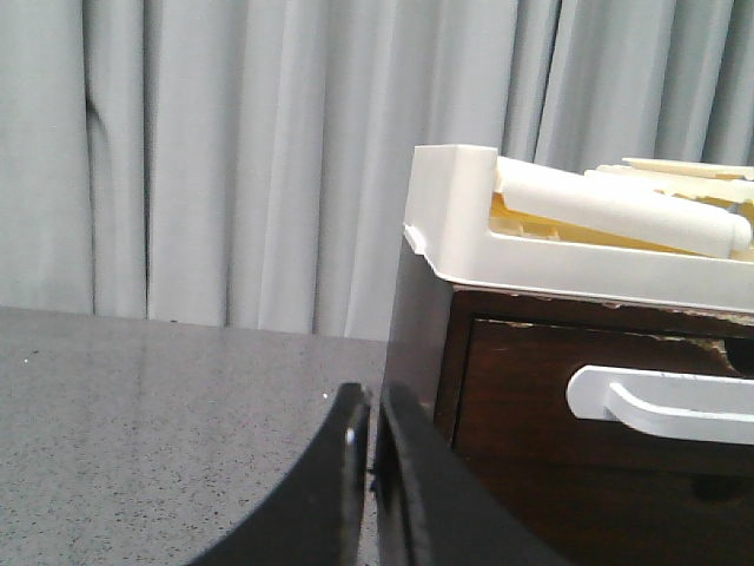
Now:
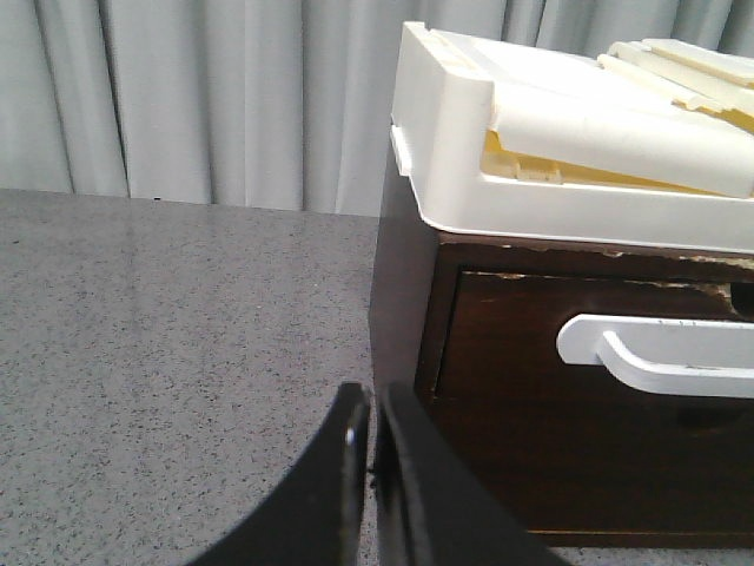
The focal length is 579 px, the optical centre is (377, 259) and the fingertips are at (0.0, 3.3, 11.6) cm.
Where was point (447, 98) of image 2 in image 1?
[458, 166]
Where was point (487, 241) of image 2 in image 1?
[496, 290]
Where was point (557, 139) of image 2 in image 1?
[554, 200]
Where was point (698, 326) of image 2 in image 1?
[699, 380]
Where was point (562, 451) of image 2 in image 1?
[582, 523]
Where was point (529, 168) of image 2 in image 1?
[531, 231]
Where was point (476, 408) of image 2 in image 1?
[492, 469]
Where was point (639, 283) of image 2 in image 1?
[638, 336]
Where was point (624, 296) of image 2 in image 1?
[627, 350]
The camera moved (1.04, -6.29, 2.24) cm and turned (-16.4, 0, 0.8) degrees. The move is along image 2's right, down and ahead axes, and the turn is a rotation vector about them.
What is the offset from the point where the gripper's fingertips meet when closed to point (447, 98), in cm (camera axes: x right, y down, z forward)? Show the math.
In image 1: (458, 166)
Lens distortion: small
Without the rotation = (458, 166) rotated by (16.4, 0, -0.8) degrees = (463, -19)
Shift in y = -19 - 98 = -117 px
Pixels from centre = -19 - 259 = -278 px
Depth = (focal length * move down - pixels from centre * move ahead) / shift = (579 * (-6.29) - (-278) * 2.24) / (-117) = (-3641.91 - (-622.72)) / (-117) = -3019.19 / (-117) = 25.8 cm
Right of the camera = (x - centre x) * depth / focal length = (447 - 377) * 25.8 / 579 = 3.1 cm
Down from the camera = (y - centre y) * depth / focal length = (98 - 259) * 25.8 / 579 = -7.2 cm
From the fingertips = (right, down, depth) - fingertips = (3.1, -7.2, 25.8) - (0.0, 3.3, 11.6) = (3.1, -10.5, 14.2) cm
Between the fingers? no
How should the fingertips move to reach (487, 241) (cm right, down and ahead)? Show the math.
In image 1: (496, 290)
Lens distortion: small
Without the rotation = (496, 290) rotated by (16.4, 0, -0.8) degrees = (498, 120)
Shift in y = 120 - 241 = -121 px
Pixels from centre = 120 - 259 = -139 px
Depth = (focal length * move down - pixels from centre * move ahead) / shift = (579 * (-6.29) - (-139) * 2.24) / (-121) = (-3641.91 - (-311.36)) / (-121) = -3330.55 / (-121) = 27.5 cm
Right of the camera = (x - centre x) * depth / focal length = (487 - 377) * 27.5 / 579 = 5.2 cm
Down from the camera = (y - centre y) * depth / focal length = (241 - 259) * 27.5 / 579 = -0.9 cm
From the fingertips = (right, down, depth) - fingertips = (5.2, -0.9, 27.5) - (0.0, 3.3, 11.6) = (5.2, -4.2, 15.9) cm
Between the fingers? no
